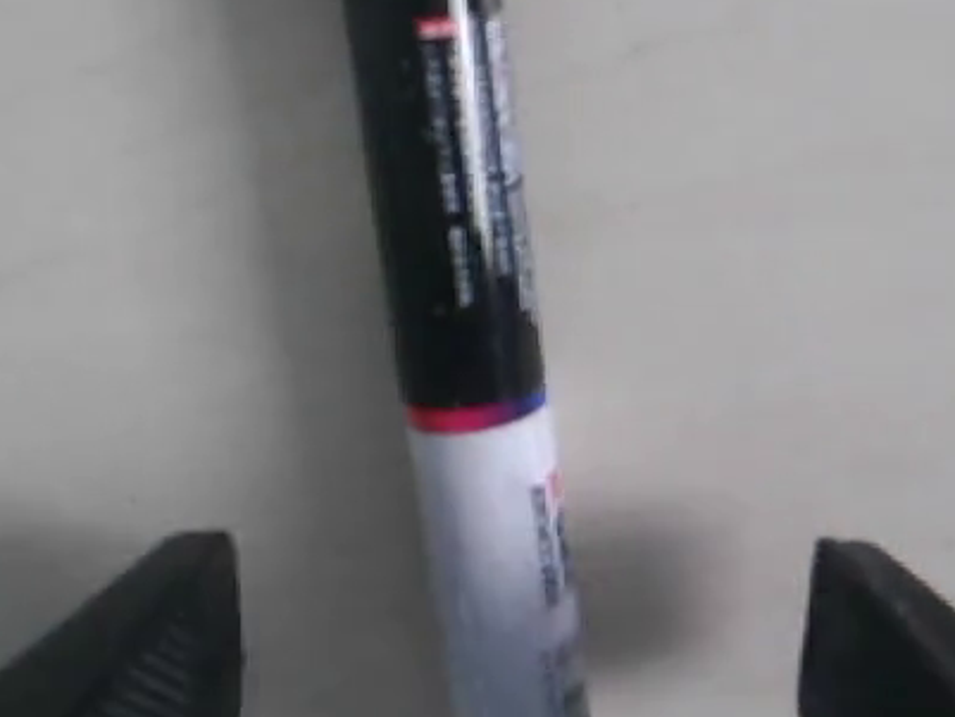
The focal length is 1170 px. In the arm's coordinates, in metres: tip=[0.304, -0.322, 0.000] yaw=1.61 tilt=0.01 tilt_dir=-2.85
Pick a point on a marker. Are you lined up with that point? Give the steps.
Marker: pixel (479, 389)
Where the gripper would land: (538, 624)
Error right in the image ≈ -0.006 m
Error up in the image ≈ 0.026 m
Image right, in the arm's axes = (cos(yaw), sin(yaw)) = (cos(1.61), sin(1.61)) = (-0.039, 0.999)
Image up, in the arm's axes = (-sin(yaw), cos(yaw)) = (-0.999, -0.039)
Move = error right * image right + error up * image up = -0.006 * (-0.039, 0.999) + 0.026 * (-0.999, -0.039) = (-0.026, -0.007) m
New position = tip + move = (0.304, -0.322) + (-0.026, -0.007) = (0.278, -0.329) m
Length of the move = sqrt((-0.026)^2 + (-0.007)^2) = 0.027 m
Lined up (within 0.02 m)? 0.027 >= 0.02, so no
